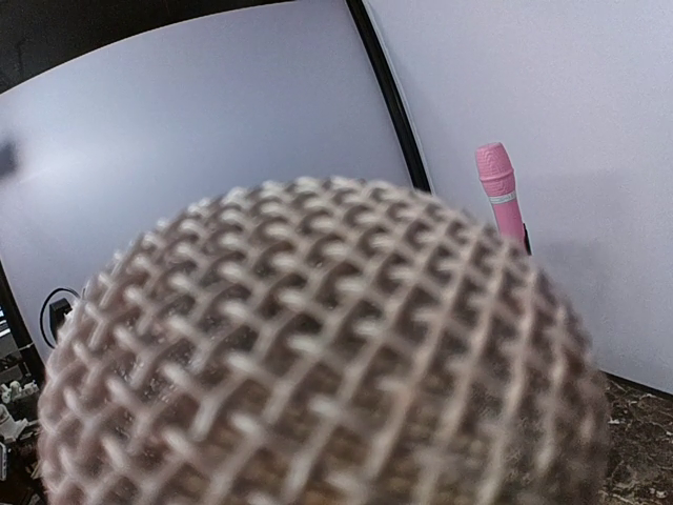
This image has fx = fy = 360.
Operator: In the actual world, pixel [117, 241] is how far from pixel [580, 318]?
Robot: Just about 92.3 centimeters.
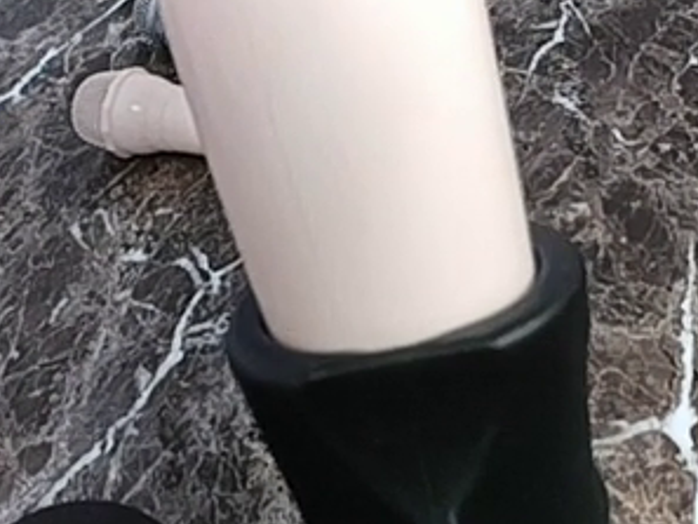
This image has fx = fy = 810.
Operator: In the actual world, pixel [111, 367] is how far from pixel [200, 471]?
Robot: Just about 7.2 centimeters.
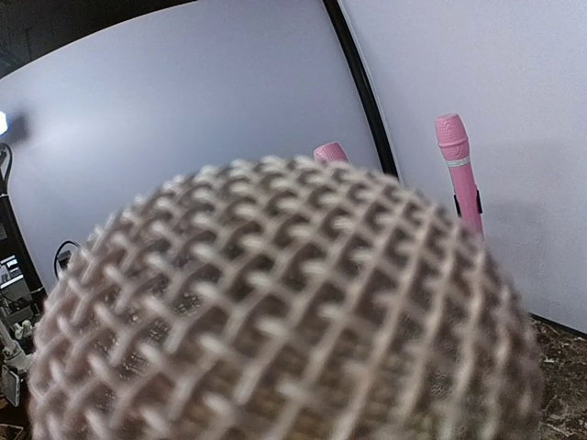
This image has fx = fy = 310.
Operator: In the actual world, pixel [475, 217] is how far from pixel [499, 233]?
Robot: Just about 24.4 centimeters.
